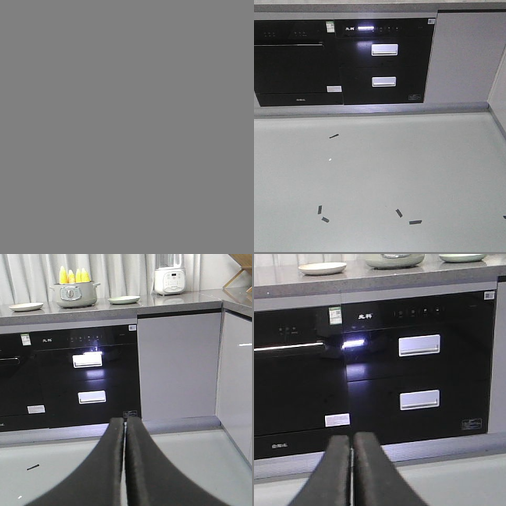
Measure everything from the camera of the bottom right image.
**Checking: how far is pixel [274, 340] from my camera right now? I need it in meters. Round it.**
1.45m.

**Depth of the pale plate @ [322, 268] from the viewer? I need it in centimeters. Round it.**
155cm.

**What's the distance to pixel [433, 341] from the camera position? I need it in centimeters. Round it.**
152cm.

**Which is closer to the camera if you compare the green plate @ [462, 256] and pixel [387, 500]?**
Pixel [387, 500].

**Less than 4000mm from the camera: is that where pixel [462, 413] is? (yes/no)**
Yes.

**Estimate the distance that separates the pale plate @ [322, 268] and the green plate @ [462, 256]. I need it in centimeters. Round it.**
59cm.

